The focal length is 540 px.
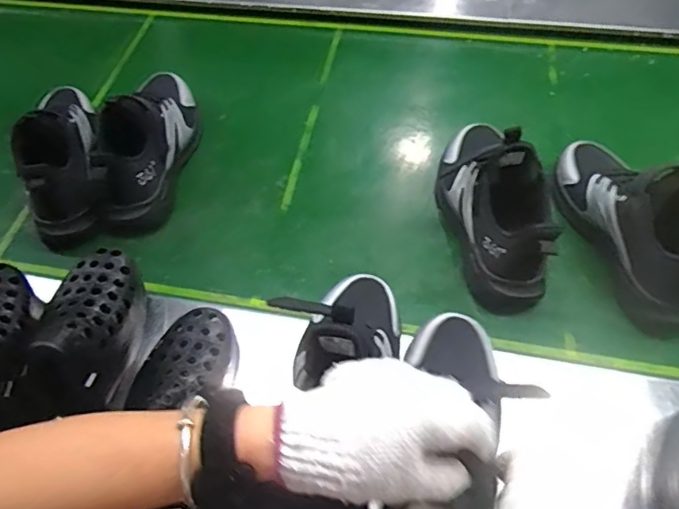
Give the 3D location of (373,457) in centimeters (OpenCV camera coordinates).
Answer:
(1.8, 11.1, 29.7)

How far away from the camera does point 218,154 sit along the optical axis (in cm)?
70.0

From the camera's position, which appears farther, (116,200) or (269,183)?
(269,183)

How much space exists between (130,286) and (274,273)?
17.3 centimetres

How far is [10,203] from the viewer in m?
0.664

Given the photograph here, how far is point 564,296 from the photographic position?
0.607 metres

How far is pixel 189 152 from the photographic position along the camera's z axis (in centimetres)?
68.9

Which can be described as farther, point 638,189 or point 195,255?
point 195,255

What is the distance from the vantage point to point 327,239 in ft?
2.127

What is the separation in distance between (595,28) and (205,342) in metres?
0.754

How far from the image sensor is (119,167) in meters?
0.581

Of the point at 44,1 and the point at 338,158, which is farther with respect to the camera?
the point at 44,1

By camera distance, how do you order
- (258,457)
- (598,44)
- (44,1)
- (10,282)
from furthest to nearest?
(44,1)
(598,44)
(10,282)
(258,457)

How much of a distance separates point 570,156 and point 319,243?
1.043 feet

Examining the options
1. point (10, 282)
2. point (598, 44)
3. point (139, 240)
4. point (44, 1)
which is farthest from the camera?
point (44, 1)

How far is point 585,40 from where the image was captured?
0.845 m

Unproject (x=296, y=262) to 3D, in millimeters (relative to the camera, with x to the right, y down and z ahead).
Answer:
(-51, 9, 626)

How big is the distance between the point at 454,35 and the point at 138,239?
0.576 m

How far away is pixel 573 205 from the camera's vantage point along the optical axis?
2.116ft

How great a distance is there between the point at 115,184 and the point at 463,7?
0.610 meters

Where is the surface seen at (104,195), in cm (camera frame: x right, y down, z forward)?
(-26.8, -6.7, 59.4)

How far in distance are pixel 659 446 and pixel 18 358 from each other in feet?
1.818

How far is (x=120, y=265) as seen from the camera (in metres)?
0.506
